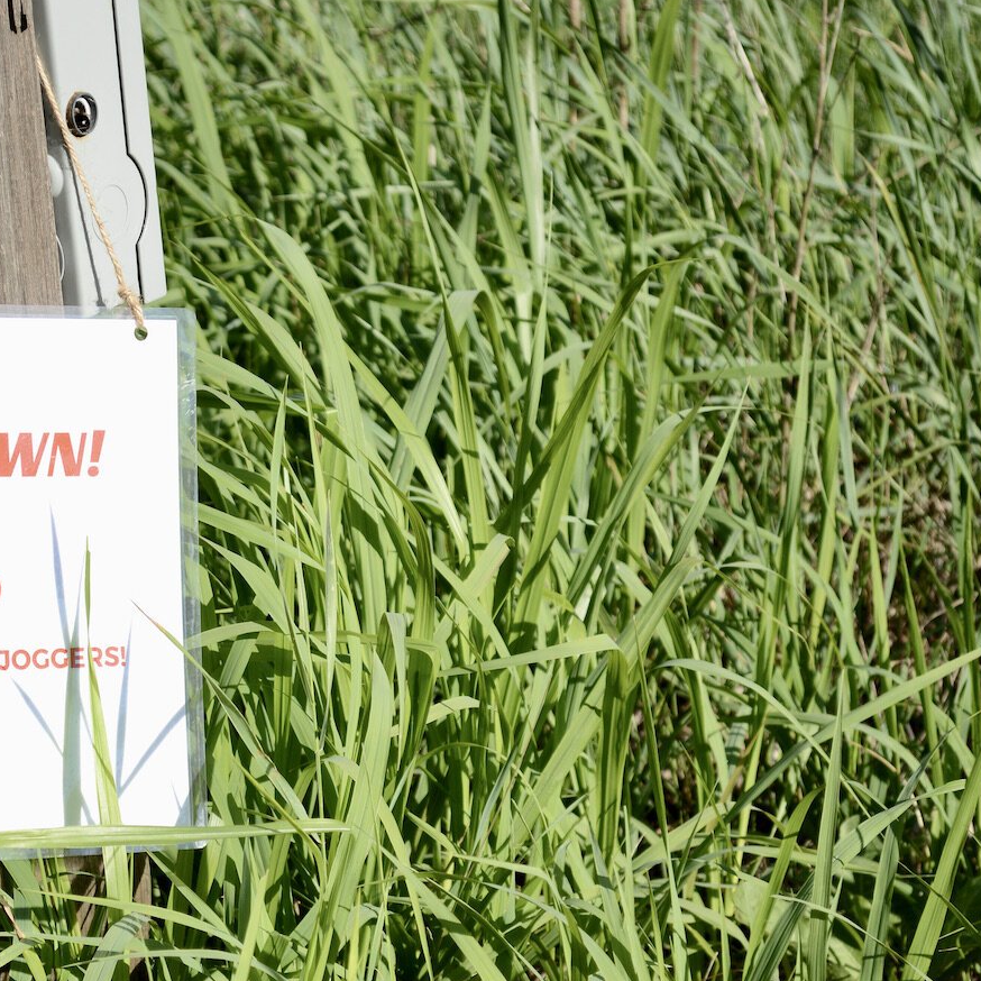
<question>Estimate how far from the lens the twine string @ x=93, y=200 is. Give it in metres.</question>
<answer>Around 0.928 metres.</answer>
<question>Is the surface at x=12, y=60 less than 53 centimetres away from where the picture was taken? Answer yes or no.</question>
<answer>no</answer>
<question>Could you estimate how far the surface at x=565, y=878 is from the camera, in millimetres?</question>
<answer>Estimated at 988 millimetres.</answer>
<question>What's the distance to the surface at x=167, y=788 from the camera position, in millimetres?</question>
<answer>It's about 886 millimetres away.</answer>
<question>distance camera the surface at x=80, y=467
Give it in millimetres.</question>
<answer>The surface at x=80, y=467 sits about 874 millimetres away.</answer>
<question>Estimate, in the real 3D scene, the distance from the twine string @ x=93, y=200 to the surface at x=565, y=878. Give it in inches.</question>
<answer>roughly 15.1 inches</answer>
